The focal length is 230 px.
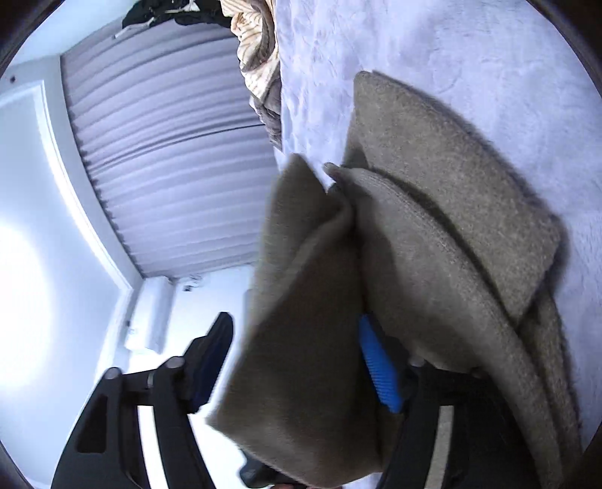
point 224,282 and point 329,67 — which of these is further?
point 224,282

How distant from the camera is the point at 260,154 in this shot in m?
1.69

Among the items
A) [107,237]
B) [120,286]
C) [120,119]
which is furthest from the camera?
[120,286]

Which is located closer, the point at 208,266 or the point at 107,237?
the point at 107,237

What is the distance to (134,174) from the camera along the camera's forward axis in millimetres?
1580

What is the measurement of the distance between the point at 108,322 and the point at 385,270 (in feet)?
8.70

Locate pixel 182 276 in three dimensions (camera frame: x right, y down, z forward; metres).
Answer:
(-1.333, 0.232, 2.516)

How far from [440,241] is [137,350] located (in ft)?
8.05

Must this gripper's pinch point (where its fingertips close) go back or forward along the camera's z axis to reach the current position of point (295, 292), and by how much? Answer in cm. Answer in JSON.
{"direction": "back", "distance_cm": 2.6}

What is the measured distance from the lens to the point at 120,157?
4.700ft

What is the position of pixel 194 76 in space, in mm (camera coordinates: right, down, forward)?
(-714, -1283, 1150)

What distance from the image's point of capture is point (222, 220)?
6.781ft

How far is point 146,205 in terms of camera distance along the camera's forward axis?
5.956ft

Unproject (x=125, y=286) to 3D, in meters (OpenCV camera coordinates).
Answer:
(-1.906, 0.339, 2.086)

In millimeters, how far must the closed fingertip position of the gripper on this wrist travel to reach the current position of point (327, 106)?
165

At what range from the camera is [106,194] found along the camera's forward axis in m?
1.62

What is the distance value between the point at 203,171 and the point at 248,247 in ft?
3.11

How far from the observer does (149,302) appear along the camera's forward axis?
209.5cm

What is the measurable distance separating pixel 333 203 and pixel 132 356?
2587 mm

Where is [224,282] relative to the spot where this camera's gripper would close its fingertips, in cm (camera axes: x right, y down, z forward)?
(-77.3, 24.7, 231.4)

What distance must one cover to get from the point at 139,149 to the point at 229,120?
0.81 meters

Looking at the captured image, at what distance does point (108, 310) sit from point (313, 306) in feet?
8.68

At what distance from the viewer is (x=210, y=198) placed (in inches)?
74.26

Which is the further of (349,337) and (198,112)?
(198,112)

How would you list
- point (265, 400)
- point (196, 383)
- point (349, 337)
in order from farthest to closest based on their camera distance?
1. point (349, 337)
2. point (265, 400)
3. point (196, 383)

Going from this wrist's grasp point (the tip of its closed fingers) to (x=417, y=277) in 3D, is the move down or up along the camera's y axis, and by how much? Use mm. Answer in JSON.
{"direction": "up", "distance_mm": 28}

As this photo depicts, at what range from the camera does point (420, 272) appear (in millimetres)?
87
